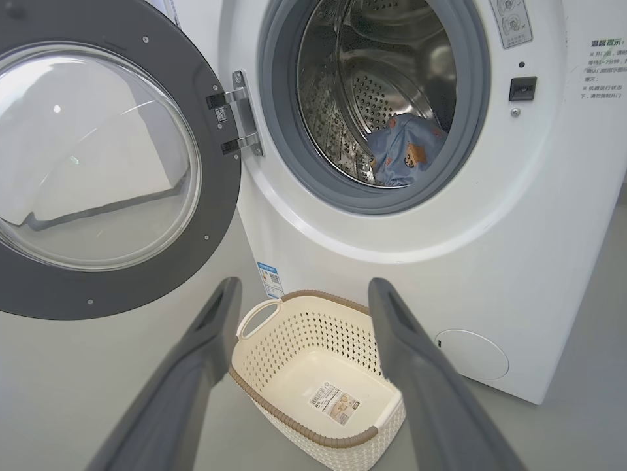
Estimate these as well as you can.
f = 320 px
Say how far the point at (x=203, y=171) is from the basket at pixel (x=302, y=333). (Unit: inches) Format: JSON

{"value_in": 14.2}

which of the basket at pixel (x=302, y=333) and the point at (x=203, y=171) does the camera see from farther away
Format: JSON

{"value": "basket at pixel (x=302, y=333)"}

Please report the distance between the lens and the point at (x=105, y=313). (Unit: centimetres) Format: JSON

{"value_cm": 46.9}

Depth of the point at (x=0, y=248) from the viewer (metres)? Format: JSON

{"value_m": 0.354}

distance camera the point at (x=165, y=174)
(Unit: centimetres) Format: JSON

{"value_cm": 45.9}

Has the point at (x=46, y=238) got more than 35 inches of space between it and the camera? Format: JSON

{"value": false}

